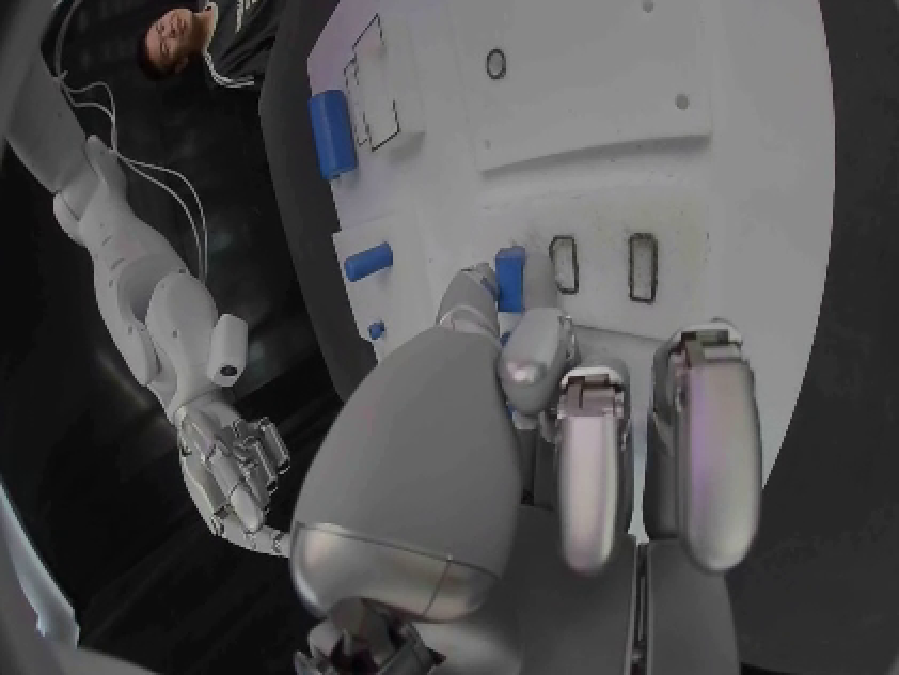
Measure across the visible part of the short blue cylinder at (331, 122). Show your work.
Real size ≈ 5.9 cm
Opposite edges: (326, 93), (340, 173)
Size in the image = √((340 - 326)² + (173 - 93)²) = 81 px
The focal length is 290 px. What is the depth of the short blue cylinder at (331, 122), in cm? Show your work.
Depth = focal length · real size / size in the image = 290 · 5.9 / 81 = 21.1 cm
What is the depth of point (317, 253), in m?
0.363
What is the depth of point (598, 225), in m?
0.114
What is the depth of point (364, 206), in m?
0.239
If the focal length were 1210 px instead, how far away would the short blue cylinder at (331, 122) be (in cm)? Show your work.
Depth = focal length · real size / size in the image = 1210 · 5.9 / 81 = 88.1 cm
